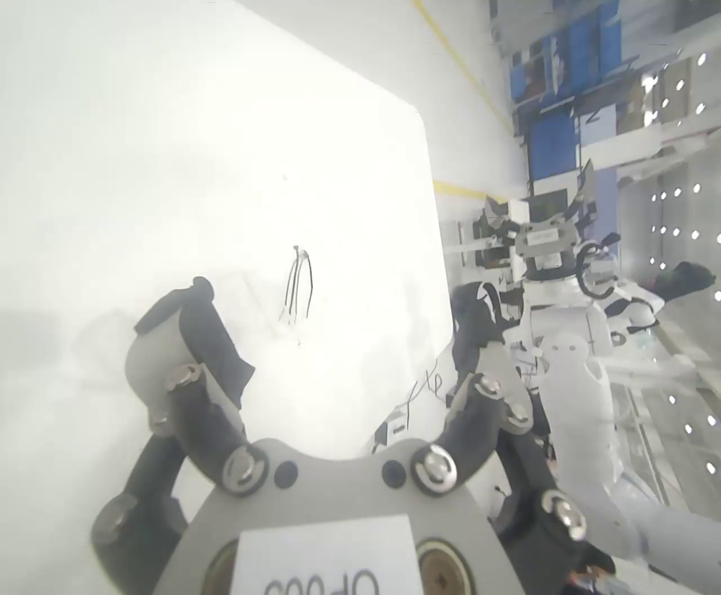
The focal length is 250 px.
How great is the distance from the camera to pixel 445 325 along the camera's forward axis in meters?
0.679

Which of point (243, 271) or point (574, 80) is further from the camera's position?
point (574, 80)

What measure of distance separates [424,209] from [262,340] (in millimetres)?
510

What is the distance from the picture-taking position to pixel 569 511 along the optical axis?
0.206 feet

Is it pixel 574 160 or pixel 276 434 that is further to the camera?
pixel 574 160

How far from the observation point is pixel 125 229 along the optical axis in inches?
7.82

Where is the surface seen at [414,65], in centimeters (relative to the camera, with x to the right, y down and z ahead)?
(60.1, -205.3, 224.0)

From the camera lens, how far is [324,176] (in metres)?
0.365

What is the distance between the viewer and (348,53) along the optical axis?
5.198ft

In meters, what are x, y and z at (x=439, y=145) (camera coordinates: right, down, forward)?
(0.927, -1.497, 2.511)

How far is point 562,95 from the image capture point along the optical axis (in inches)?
178.67

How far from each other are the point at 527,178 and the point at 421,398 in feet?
18.826

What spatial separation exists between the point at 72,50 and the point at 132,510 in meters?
0.296

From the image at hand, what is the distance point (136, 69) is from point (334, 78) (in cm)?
27.9

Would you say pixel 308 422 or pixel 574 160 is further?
pixel 574 160

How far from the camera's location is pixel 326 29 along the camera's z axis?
1457mm

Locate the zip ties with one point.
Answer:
(295, 283)

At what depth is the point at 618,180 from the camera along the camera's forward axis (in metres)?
4.732
